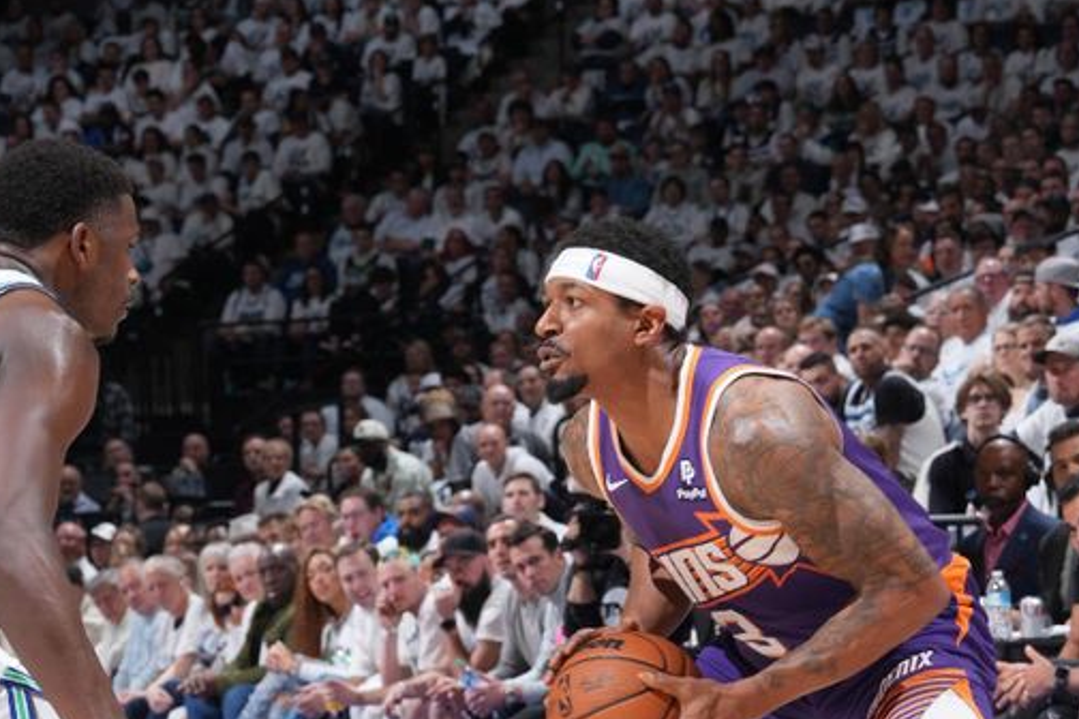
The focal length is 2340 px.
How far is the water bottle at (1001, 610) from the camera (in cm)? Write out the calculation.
Edge pixels: (990, 573), (1010, 639)
True span: about 23.9 cm
Span in the image = sqrt((1010 - 990)^2 + (639 - 573)^2) = 69 px
Distance from the camera = focal length * true span / span in the image = 2340 * 23.9 / 69 = 810.5 cm
